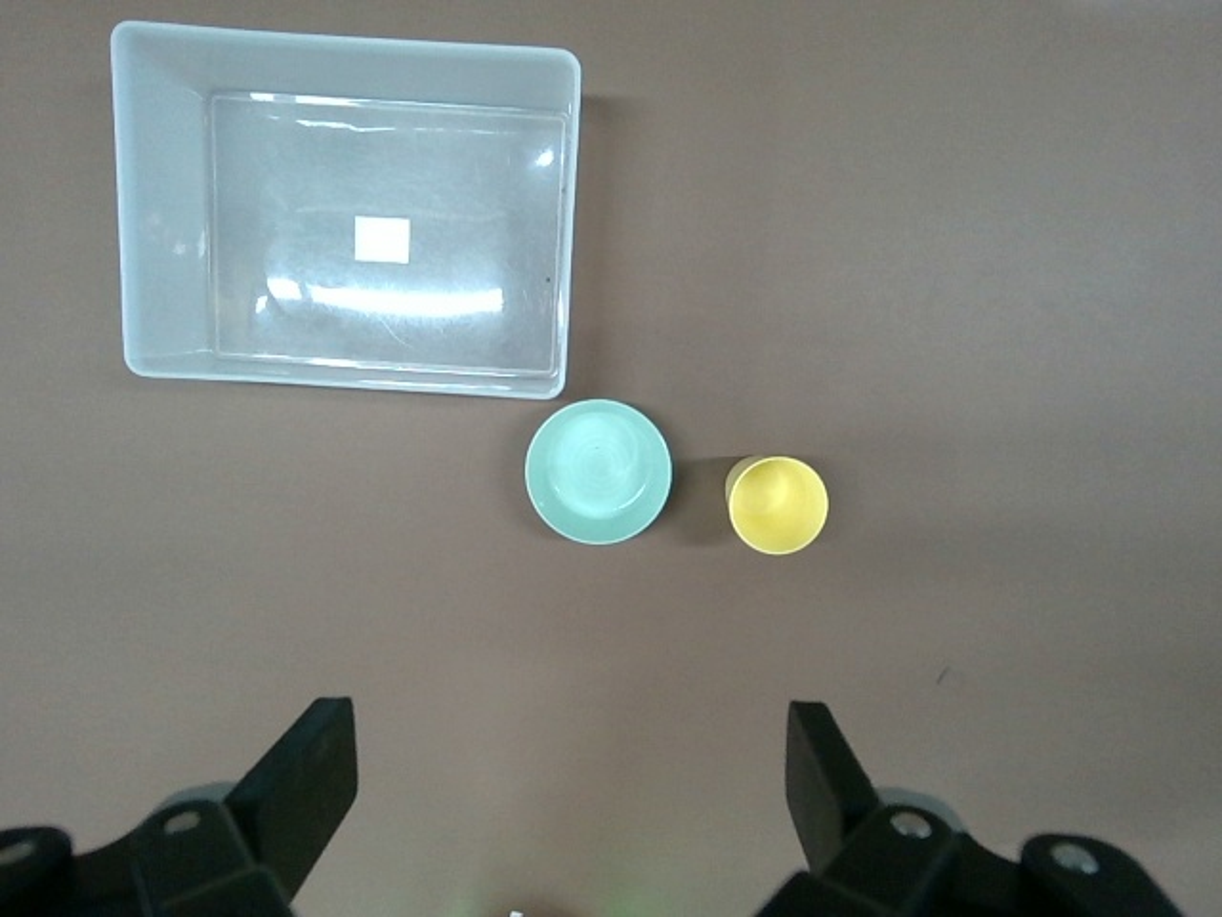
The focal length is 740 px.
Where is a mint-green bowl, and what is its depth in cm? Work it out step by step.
Position in the image: (596, 457)
Opposite edges: (526, 471), (671, 471)
Size in the image = 671 - 526 = 145 px
Actual size ≈ 12.2 cm
Distance from the camera = focal length * actual size / size in the image = 740 * 12.2 / 145 = 62.3 cm
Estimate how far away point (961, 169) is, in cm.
61.4
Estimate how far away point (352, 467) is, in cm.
64.5
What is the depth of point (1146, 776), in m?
0.700
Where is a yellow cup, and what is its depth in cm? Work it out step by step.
Position in the image: (774, 491)
Opposite edges: (777, 457), (777, 554)
Size in the image = 554 - 457 = 97 px
Actual size ≈ 7.9 cm
Distance from the camera = focal length * actual size / size in the image = 740 * 7.9 / 97 = 60.3 cm
